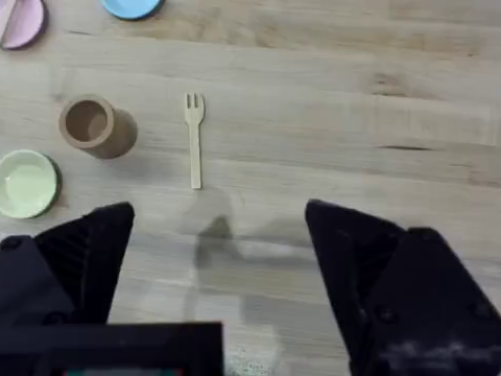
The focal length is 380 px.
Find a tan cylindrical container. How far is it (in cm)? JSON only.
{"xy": [92, 121], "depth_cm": 43.1}
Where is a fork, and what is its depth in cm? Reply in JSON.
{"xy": [194, 100], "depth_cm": 44.1}
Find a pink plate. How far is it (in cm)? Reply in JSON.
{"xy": [27, 20], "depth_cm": 46.2}
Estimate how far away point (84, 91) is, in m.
0.454
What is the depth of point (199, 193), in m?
0.431
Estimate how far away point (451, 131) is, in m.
0.422
